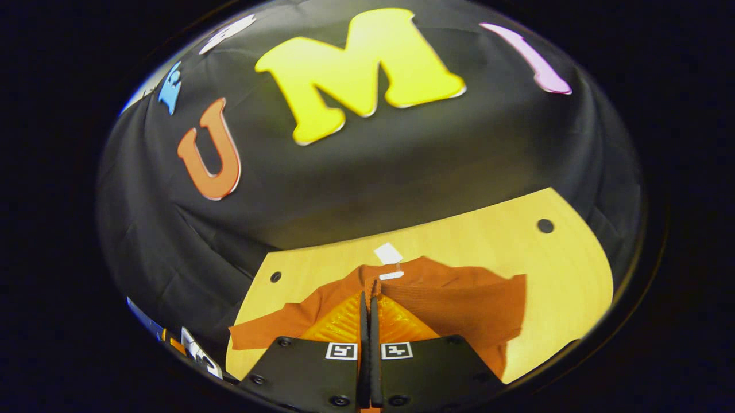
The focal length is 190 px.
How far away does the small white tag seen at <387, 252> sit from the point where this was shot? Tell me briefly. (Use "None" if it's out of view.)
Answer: Around 19.1in.
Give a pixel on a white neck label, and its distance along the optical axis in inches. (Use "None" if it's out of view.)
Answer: <391, 275>, 16.5in
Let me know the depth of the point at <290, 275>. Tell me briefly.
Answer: Depth: 21.7in.
